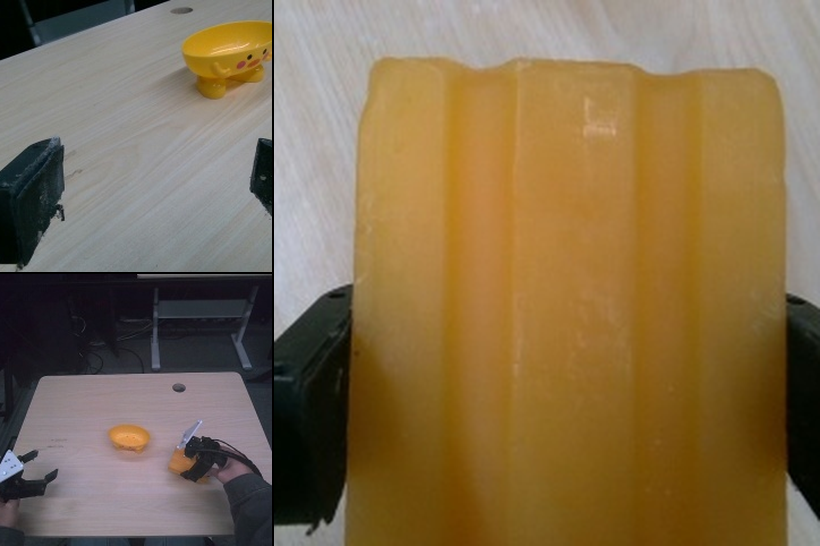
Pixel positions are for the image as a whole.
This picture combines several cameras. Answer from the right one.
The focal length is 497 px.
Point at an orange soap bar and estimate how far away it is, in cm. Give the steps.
Pixel: (570, 308)
Opposite edges: (352, 302), (784, 302)
Size in pixels = 784 - 352 = 432 px
Physical size ≈ 6.5 cm
Distance from the camera = focal length × physical size / size in pixels = 497 × 6.5 / 432 = 7.5 cm
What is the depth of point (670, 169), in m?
0.074
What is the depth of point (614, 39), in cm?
15.1
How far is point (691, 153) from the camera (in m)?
0.074
